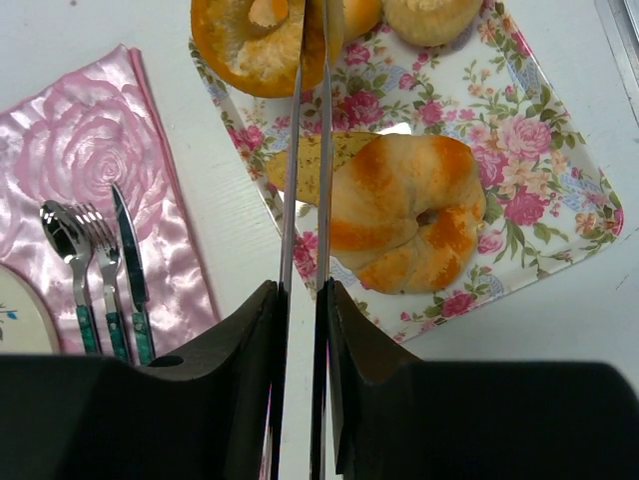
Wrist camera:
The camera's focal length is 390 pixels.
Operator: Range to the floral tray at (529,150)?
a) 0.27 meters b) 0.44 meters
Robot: a
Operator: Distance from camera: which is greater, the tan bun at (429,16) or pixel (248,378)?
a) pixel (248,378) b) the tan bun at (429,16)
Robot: b
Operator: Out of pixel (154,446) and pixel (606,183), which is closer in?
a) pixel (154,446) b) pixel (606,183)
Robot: a
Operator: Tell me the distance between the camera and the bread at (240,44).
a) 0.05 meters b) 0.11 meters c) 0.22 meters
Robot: c
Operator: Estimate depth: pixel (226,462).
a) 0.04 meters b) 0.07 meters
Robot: b
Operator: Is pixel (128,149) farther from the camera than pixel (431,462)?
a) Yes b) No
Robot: a
